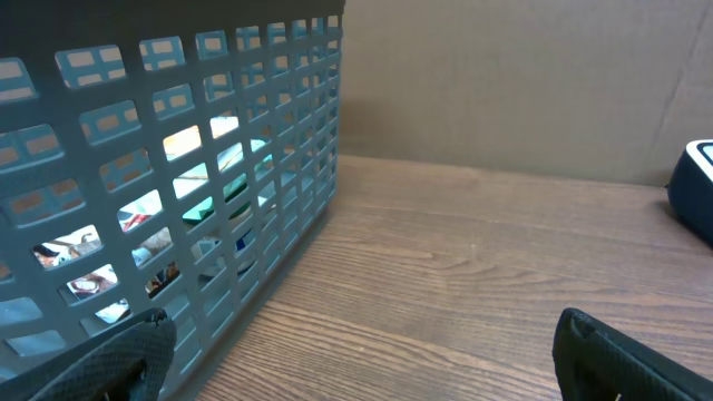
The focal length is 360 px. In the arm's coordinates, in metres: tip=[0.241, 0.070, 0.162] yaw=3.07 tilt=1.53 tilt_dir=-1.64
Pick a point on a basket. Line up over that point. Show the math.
Basket: pixel (216, 165)
Where the gripper would land: below the image
Gap right in the image ≈ -0.090 m
Gap up in the image ≈ 0.144 m
Image right, in the arm's axes = (cos(yaw), sin(yaw)) = (cos(3.07), sin(3.07)) = (-0.997, 0.072)
Image up, in the arm's axes = (-sin(yaw), cos(yaw)) = (-0.072, -0.997)
Move = gap right × image right + gap up × image up = -0.090 × (-0.997, 0.072) + 0.144 × (-0.072, -0.997) = (0.079, -0.150) m
Target = tip + move = (0.241, 0.070) + (0.079, -0.150) = (0.320, -0.080) m
Distance to move = √(0.079² + (-0.150)²) = 0.170 m
Already lined up (within 0.02 m)? 0.170 ≥ 0.02, so no
